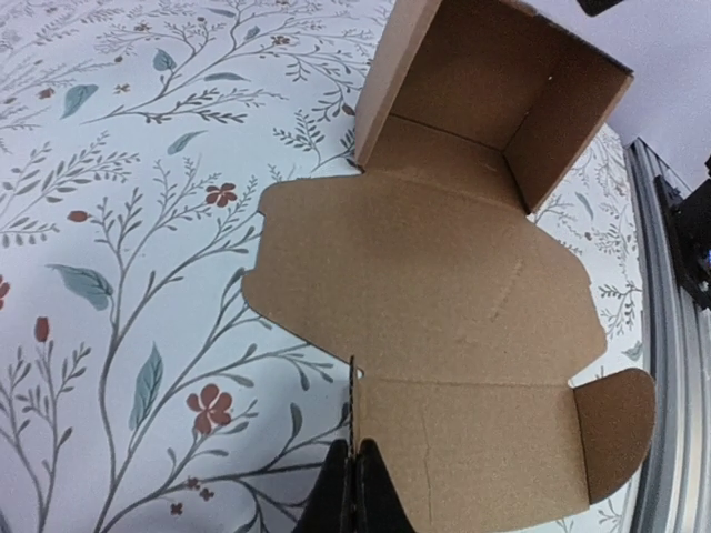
Compare the point at (409, 356) with the point at (362, 154): which one is closer to the camera?
The point at (409, 356)

Estimate depth: the point at (251, 339). Give it in cm.
12.4 centimetres

Which is further into the scene, the point at (140, 222) or the point at (108, 405)?
The point at (140, 222)

I'd like to know the distance between the point at (108, 405) and the point at (251, 339). Give it in cm.
5.4 centimetres

